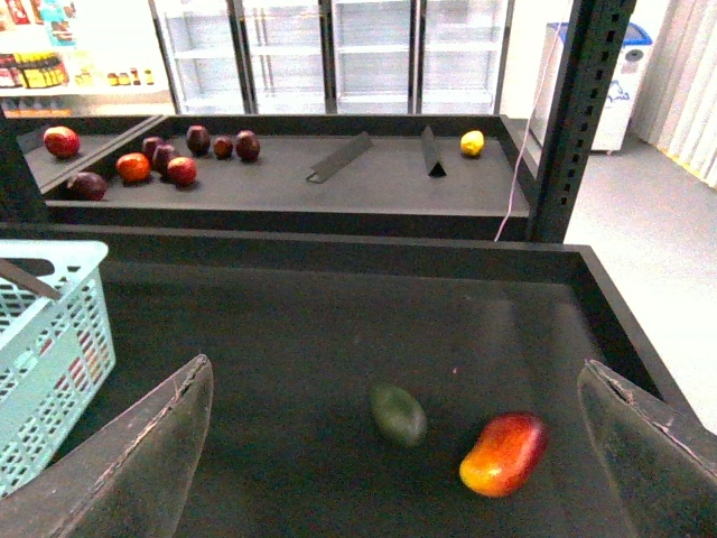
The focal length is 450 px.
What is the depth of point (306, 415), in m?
0.572
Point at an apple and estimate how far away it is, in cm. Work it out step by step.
Location: (61, 140)
Opposite edges: (62, 127), (62, 158)
Span in the image = 158 − 127 = 31 px
Real span ≈ 10.2 cm
Distance from the camera = focal length × real span ÷ span in the image = 450 × 10.2 ÷ 31 = 148.1 cm
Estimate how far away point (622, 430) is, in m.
0.086
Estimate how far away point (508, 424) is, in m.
0.495
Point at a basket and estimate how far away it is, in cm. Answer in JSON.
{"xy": [56, 342], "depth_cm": 50.1}
